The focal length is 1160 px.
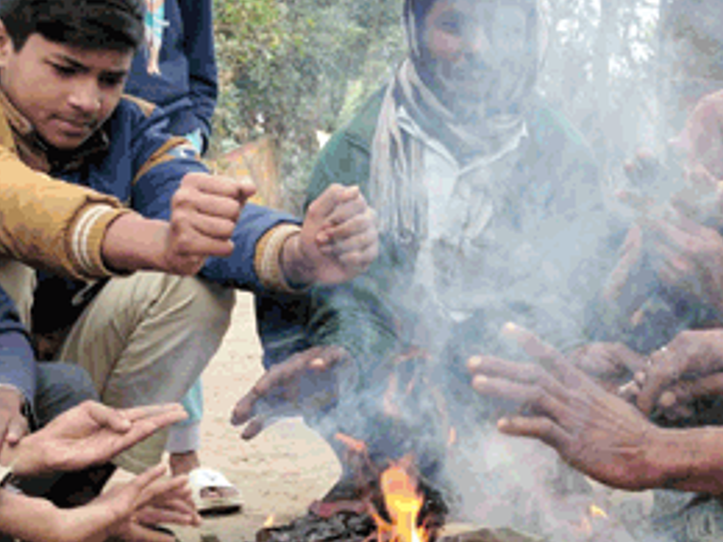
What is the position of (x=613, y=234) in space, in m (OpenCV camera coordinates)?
(0.89, -0.13, 4.01)

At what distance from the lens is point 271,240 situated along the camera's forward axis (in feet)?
11.0

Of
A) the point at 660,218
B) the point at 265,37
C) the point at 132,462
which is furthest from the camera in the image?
the point at 265,37

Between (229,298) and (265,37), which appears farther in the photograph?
(265,37)

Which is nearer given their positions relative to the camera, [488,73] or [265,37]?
[488,73]

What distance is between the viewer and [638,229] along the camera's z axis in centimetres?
324

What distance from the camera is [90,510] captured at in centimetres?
226

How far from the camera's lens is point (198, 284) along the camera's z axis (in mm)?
3525

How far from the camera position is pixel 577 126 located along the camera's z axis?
4.44 m

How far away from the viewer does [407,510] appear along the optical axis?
110 inches

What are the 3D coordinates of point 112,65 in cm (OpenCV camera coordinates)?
(-68, -57, 338)

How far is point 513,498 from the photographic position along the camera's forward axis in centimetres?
330

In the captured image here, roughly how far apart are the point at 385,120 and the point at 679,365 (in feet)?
6.09

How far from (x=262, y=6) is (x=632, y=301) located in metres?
7.21

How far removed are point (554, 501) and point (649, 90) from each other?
8.18ft

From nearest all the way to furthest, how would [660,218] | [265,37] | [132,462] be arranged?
[660,218]
[132,462]
[265,37]

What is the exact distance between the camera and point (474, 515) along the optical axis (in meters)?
3.30

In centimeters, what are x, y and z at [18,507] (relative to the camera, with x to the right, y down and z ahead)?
(-62, 44, 225)

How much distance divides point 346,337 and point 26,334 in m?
0.94

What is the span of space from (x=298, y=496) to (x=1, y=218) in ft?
5.63

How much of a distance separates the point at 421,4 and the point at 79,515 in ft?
7.65

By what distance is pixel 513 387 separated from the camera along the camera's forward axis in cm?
207
